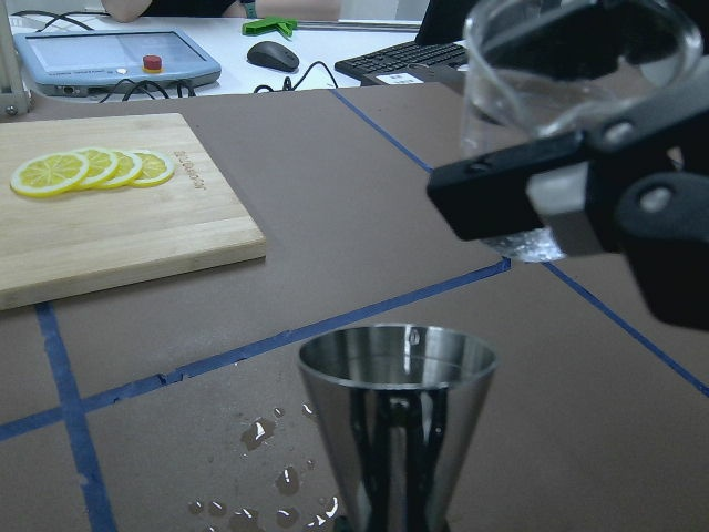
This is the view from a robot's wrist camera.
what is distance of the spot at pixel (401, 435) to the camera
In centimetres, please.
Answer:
Approximately 11.5 centimetres.
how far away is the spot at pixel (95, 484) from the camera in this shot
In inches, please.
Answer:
Approximately 10.1 inches.
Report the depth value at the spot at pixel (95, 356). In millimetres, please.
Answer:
Approximately 316 millimetres.
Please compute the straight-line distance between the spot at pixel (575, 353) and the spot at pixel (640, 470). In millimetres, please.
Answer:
Approximately 96 millimetres.
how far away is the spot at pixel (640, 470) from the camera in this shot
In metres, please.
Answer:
Approximately 0.317 metres.
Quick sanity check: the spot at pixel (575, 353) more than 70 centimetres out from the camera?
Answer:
No.
